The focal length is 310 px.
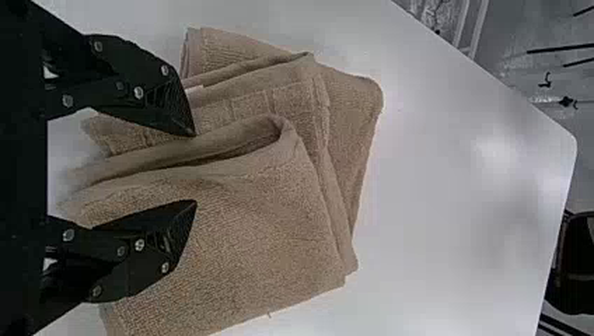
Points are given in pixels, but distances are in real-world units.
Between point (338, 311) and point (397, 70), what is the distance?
272 mm

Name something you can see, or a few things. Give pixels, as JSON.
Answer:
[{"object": "tan towel", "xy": [259, 224]}]

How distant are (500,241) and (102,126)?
0.554 metres

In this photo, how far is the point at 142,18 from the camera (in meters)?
0.210

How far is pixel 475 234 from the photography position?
44.8cm

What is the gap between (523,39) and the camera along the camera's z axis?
6.500 ft

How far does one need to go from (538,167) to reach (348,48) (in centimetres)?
44.6

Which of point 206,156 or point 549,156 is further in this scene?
point 549,156

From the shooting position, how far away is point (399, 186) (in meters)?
0.356

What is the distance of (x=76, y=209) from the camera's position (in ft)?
0.628

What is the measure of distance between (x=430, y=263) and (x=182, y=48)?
38.2 cm

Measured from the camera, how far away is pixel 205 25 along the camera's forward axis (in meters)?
0.230

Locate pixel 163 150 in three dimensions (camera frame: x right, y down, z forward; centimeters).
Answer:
(-9.8, -1.1, 21.4)

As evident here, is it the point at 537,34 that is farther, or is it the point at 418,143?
the point at 537,34

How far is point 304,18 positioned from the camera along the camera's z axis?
10.69 inches

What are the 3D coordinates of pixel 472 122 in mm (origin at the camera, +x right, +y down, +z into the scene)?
(235, -61, 414)

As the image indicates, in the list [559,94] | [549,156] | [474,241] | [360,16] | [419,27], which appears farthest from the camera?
[559,94]

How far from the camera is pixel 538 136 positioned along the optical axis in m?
0.513
